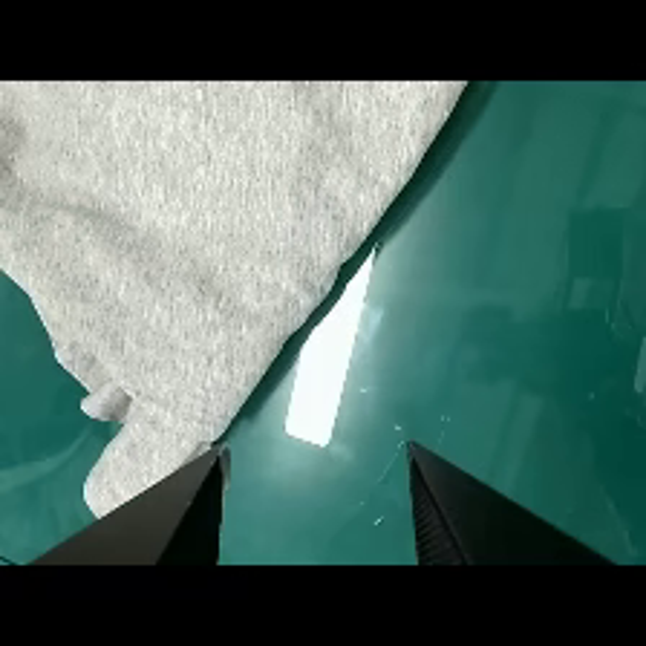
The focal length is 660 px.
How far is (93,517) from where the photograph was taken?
362 mm

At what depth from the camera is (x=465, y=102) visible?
25.8cm

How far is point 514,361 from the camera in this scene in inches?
10.50

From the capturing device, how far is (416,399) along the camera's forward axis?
0.931 feet

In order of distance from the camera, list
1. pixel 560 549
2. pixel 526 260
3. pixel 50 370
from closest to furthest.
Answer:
pixel 560 549 < pixel 526 260 < pixel 50 370

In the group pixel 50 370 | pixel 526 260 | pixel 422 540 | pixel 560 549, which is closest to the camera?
pixel 560 549

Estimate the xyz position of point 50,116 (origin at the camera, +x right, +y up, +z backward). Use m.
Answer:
(-0.106, 0.112, -0.305)

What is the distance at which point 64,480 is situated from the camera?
1.199ft

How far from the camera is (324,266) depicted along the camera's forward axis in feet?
0.897

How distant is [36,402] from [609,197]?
11.59 inches

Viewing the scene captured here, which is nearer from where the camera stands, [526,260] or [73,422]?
[526,260]

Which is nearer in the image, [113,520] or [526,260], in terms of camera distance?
[113,520]

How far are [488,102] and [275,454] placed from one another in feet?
0.577

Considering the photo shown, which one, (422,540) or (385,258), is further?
(385,258)

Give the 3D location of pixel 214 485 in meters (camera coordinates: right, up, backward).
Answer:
(-0.015, -0.029, -0.152)

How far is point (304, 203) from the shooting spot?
0.267m

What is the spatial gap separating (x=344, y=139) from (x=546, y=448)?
0.484 ft

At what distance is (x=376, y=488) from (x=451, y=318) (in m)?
0.084

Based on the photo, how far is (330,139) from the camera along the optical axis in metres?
0.260

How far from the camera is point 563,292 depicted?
25.6 cm

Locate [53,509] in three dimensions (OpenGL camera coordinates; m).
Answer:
(-0.128, -0.084, -0.372)

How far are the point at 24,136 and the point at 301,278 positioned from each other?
15.4 cm

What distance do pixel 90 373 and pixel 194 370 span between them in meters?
0.063
